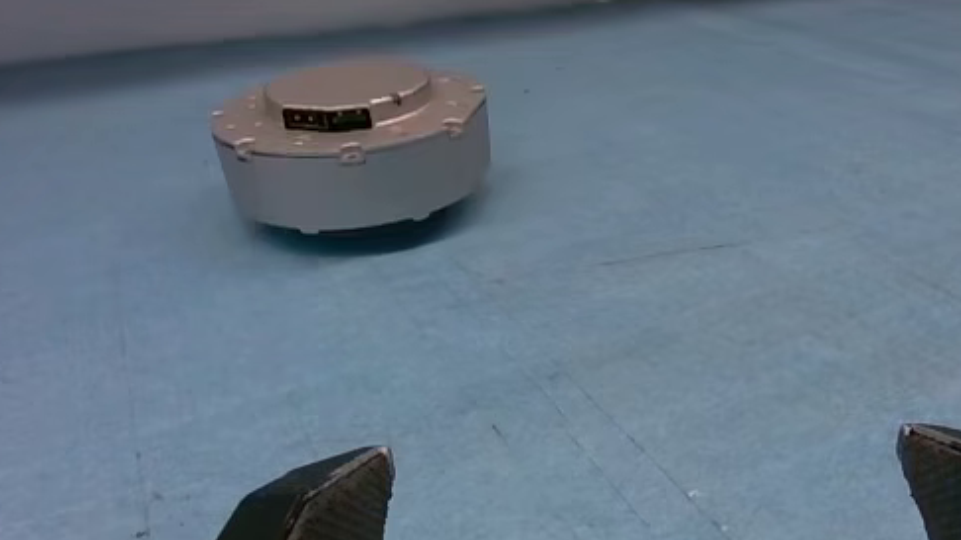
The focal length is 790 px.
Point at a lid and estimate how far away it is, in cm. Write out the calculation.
Position in the image: (349, 86)
Opposite edges: (222, 169), (486, 121)
Size in the image = sqrt((486 - 222)^2 + (169 - 121)^2) = 268 px
Physical size: about 9.0 cm
Depth = focal length * physical size / size in the image = 790 * 9.0 / 268 = 26.5 cm
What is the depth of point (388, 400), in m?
0.20
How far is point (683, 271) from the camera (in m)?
0.25
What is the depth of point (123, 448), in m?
0.18
